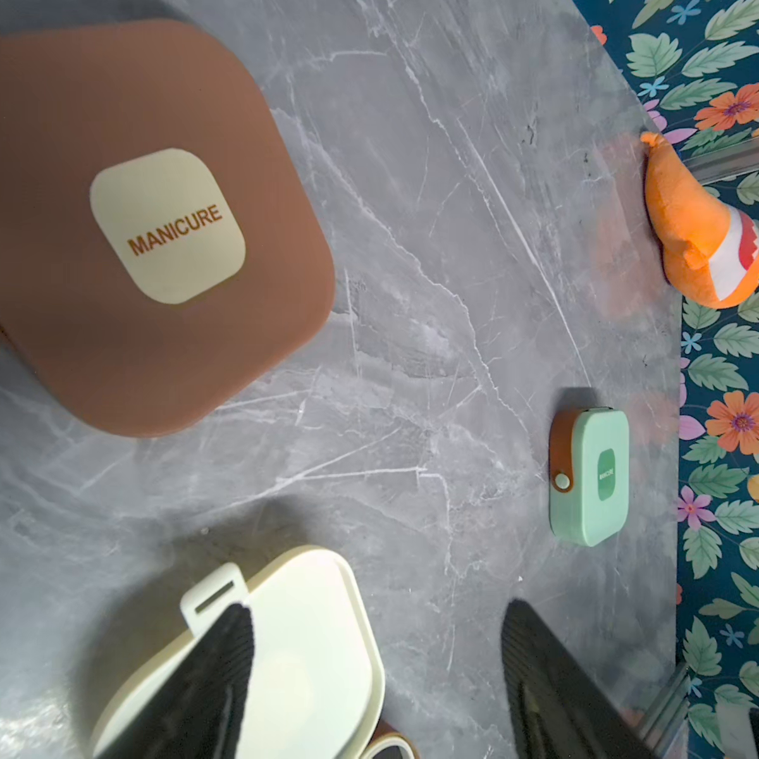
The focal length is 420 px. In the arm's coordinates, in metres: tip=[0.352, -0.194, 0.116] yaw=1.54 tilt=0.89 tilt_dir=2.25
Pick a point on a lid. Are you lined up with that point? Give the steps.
Lid: pixel (315, 699)
Spot straight below the gripper: (212, 531)
Error right in the picture ≈ 0.046 m
Error up in the picture ≈ -0.079 m
Picture right, in the arm's axes = (cos(yaw), sin(yaw)) = (cos(1.54), sin(1.54)) = (0.031, 1.000)
Picture up, in the arm's axes = (-sin(yaw), cos(yaw)) = (-1.000, 0.031)
Move = error right × picture right + error up × picture up = 0.046 × (0.031, 1.000) + (-0.079) × (-1.000, 0.031) = (0.080, 0.044) m
Goal = tip + move = (0.352, -0.194) + (0.080, 0.044) = (0.432, -0.150) m
Length of the move = √(0.080² + 0.044²) = 0.091 m
Lined up (within 0.02 m)? 0.091 ≥ 0.02, so no
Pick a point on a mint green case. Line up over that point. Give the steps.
Mint green case: pixel (589, 512)
Spot straight below the gripper: (212, 531)
Error right in the picture ≈ 0.299 m
Error up in the picture ≈ -0.035 m (measured parallel to the ground, though from here the point appears above the landing spot)
Picture right, in the arm's axes = (cos(yaw), sin(yaw)) = (cos(1.54), sin(1.54)) = (0.031, 1.000)
Picture up, in the arm's axes = (-sin(yaw), cos(yaw)) = (-1.000, 0.031)
Move = error right × picture right + error up × picture up = 0.299 × (0.031, 1.000) + (-0.035) × (-1.000, 0.031) = (0.044, 0.298) m
Goal = tip + move = (0.352, -0.194) + (0.044, 0.298) = (0.396, 0.104) m
Length of the move = √(0.044² + 0.298²) = 0.301 m
Lined up before moving (within 0.02 m)? 0.301 ≥ 0.02, so no
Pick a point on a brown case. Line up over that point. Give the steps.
Brown case: pixel (7, 117)
Spot straight below the gripper: (212, 531)
Error right in the picture ≈ -0.066 m
Error up in the picture ≈ 0.114 m
Picture right, in the arm's axes = (cos(yaw), sin(yaw)) = (cos(1.54), sin(1.54)) = (0.031, 1.000)
Picture up, in the arm's axes = (-sin(yaw), cos(yaw)) = (-1.000, 0.031)
Move = error right × picture right + error up × picture up = -0.066 × (0.031, 1.000) + 0.114 × (-1.000, 0.031) = (-0.116, -0.062) m
Goal = tip + move = (0.352, -0.194) + (-0.116, -0.062) = (0.236, -0.256) m
Length of the move = √((-0.116)² + (-0.062)²) = 0.132 m
Lined up before moving (within 0.02 m)? 0.132 ≥ 0.02, so no
